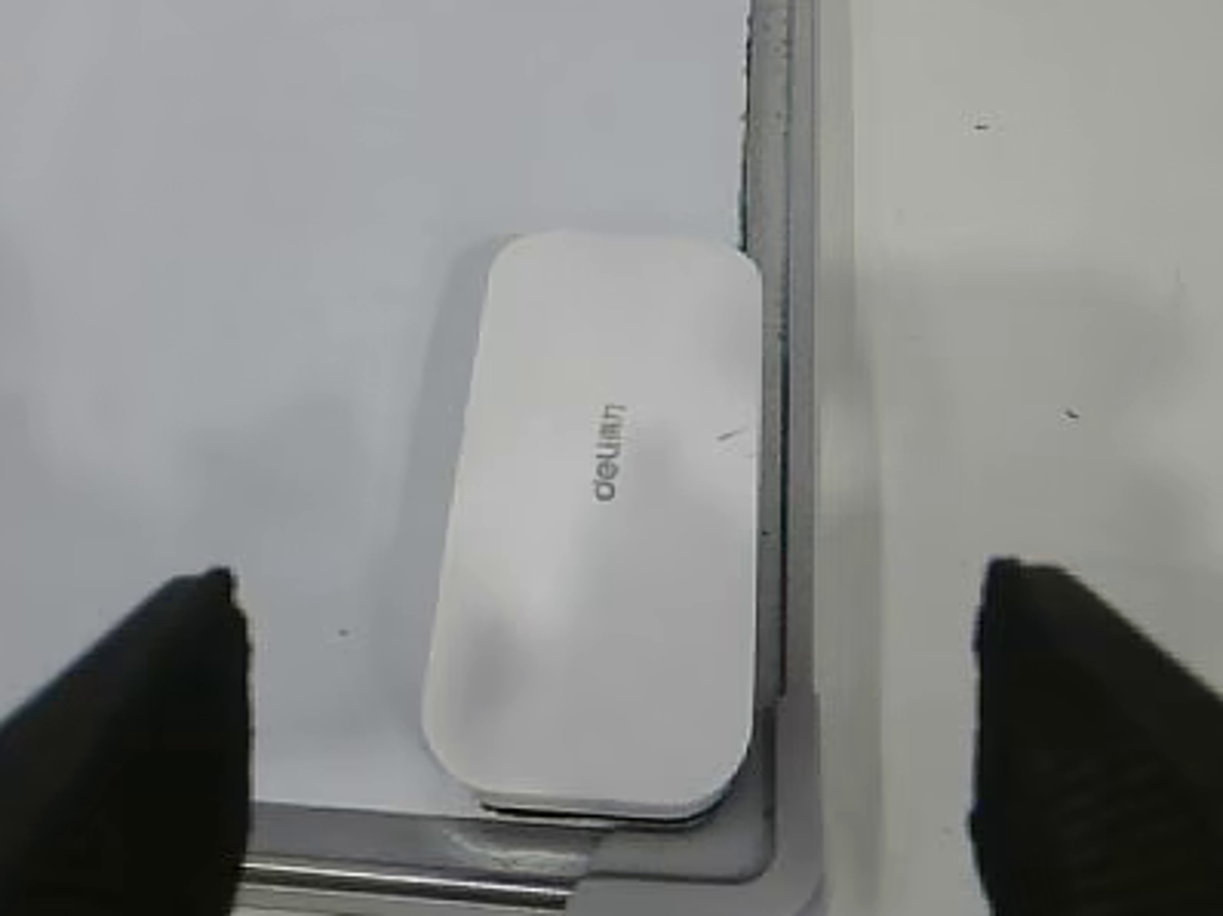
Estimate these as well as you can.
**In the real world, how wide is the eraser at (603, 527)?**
61 mm

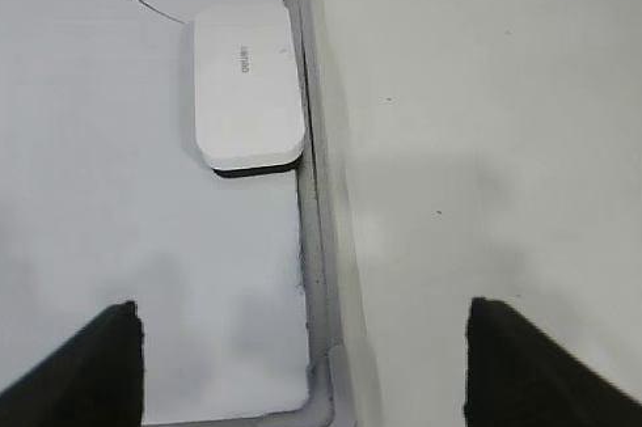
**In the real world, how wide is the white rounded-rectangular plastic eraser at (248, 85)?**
64 mm

